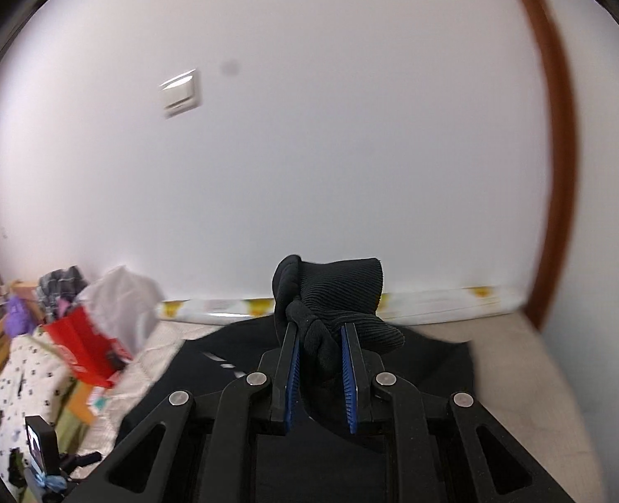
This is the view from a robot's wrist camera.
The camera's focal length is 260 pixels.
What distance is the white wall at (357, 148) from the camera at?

Somewhere near 422 millimeters.

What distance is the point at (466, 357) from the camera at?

Somewhere near 348 millimeters.

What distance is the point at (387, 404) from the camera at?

Somewhere near 67 millimeters.

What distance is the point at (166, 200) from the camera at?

Somewhere near 509 millimeters.

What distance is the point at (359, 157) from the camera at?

Somewhere near 427 millimeters.

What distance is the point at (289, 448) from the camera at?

Somewhere near 269 millimeters.

